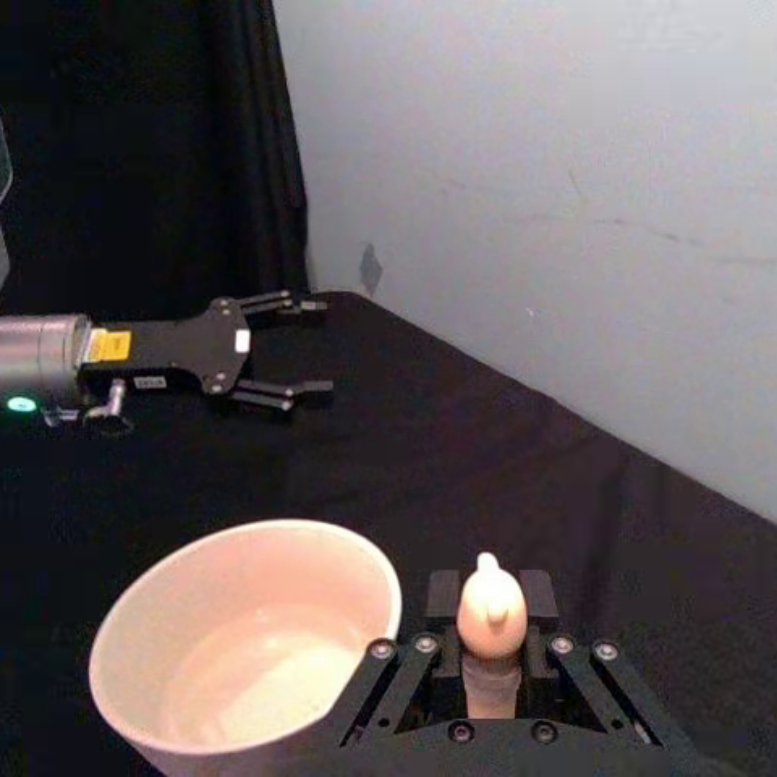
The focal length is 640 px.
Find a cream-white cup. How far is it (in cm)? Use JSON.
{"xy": [238, 638], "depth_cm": 33.2}
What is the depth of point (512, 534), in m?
0.44
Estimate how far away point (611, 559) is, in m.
0.42
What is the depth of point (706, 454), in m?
0.48
